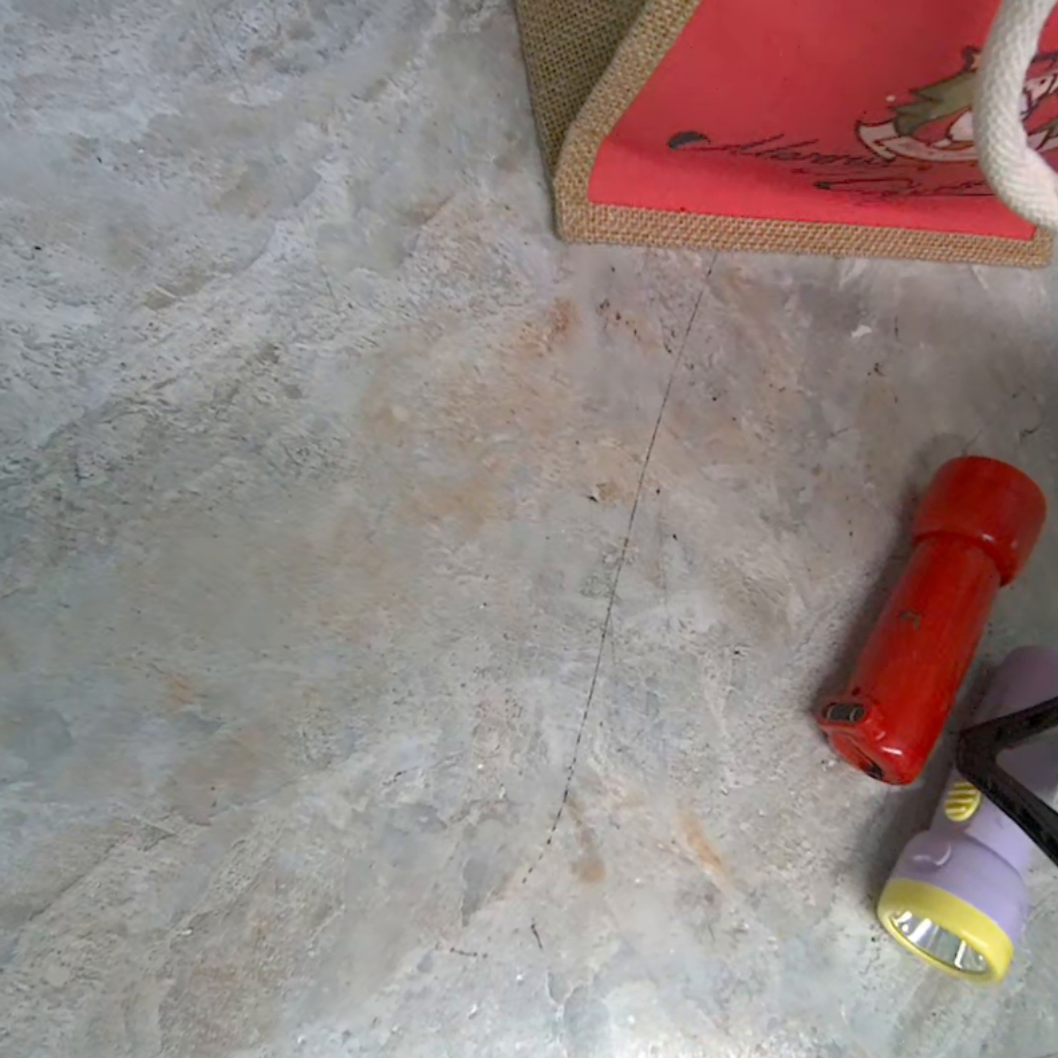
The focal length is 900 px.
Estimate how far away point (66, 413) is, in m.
0.263
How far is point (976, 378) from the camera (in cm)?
39.8
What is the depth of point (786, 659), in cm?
33.9
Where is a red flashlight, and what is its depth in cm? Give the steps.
Pixel: (976, 528)
Opposite edges: (891, 596), (980, 640)
Size in the image = √((980 − 891)² + (640 − 596)²) = 99 px
Physical size ≈ 3.5 cm
Depth = focal length × physical size / size in the image = 900 × 3.5 / 99 = 31.8 cm
